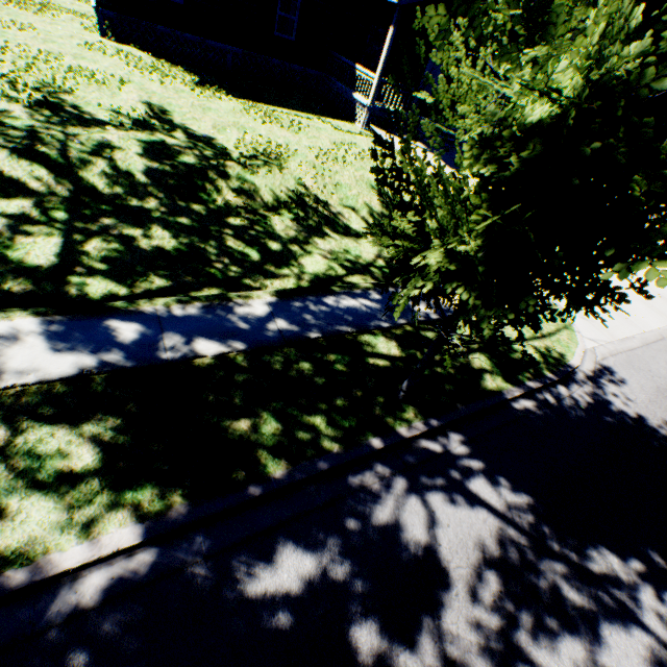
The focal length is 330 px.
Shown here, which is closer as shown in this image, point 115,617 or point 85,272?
point 115,617

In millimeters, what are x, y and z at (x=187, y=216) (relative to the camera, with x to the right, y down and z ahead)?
(-3187, -2552, 7258)

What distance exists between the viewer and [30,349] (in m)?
4.21

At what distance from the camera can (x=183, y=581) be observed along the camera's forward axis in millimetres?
3168

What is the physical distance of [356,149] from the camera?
12180mm

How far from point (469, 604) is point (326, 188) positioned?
950 cm

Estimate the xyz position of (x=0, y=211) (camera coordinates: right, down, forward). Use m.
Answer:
(-5.76, -2.12, 5.77)

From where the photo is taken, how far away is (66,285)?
17.0ft

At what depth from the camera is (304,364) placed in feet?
17.4

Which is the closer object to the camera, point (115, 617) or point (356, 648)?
point (115, 617)

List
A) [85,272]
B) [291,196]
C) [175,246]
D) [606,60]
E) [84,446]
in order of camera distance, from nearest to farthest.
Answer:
[606,60], [84,446], [85,272], [175,246], [291,196]

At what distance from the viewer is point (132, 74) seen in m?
11.0

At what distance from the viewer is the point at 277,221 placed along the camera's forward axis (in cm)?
830

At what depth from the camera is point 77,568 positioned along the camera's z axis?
2.98m

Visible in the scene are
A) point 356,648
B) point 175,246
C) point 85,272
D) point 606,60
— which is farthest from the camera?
point 175,246

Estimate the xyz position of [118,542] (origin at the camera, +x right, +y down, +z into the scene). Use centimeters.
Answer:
(-202, 197, 314)

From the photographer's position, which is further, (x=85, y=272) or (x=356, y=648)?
(x=85, y=272)

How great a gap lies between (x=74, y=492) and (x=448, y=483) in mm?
4438

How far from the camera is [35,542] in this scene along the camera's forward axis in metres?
2.98

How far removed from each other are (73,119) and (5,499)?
8683 millimetres

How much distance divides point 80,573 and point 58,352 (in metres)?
2.63

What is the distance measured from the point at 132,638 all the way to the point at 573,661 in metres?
4.46

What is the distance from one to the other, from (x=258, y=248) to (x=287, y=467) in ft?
16.2
